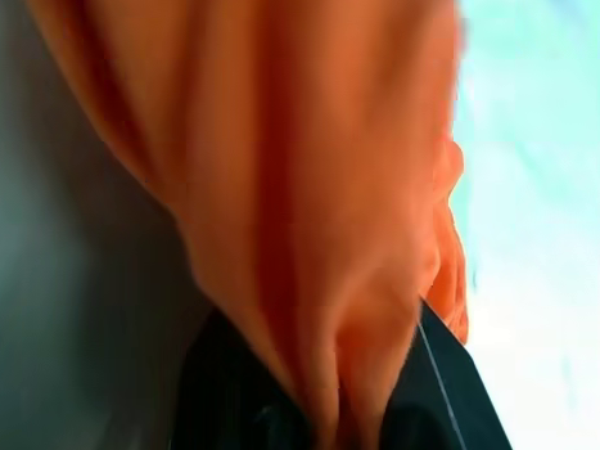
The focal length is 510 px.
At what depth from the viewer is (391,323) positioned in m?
0.066

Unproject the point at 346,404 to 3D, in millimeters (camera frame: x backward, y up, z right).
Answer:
(-65, -22, 6)

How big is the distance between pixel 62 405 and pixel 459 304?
8.0 cm

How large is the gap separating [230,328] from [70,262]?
27mm

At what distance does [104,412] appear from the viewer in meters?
0.076

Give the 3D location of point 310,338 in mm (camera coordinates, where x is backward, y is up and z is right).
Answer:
(-65, -14, 1)

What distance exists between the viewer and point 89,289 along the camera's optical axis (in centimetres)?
7.3

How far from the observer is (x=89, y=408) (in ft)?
0.248

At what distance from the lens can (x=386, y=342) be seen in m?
0.065

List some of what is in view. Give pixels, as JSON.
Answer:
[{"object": "orange cloth", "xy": [269, 126]}]

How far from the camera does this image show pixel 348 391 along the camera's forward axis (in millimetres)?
64

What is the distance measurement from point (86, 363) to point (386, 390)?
4.4 cm

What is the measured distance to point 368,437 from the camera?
0.064m

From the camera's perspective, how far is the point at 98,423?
0.076 meters
